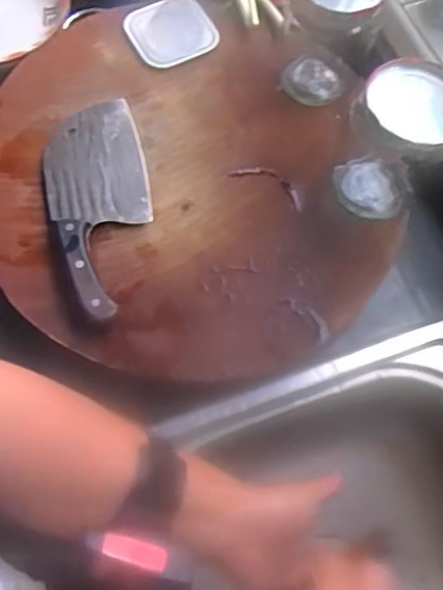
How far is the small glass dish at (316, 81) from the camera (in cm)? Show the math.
Opposite edges: (280, 82), (344, 82)
True size ~ 7.0 cm
Size in pixels = 344 - 280 = 64 px
Focal length ~ 610 px
Depth = focal length * true size / size in pixels = 610 * 7.0 / 64 = 66.7 cm
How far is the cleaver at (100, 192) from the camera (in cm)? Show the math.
Opposite edges: (78, 112), (115, 314)
True size ~ 19.9 cm
Size in pixels = sqrt((115 - 78)**2 + (314 - 112)**2) = 205 px
Depth = focal length * true size / size in pixels = 610 * 19.9 / 205 = 59.2 cm
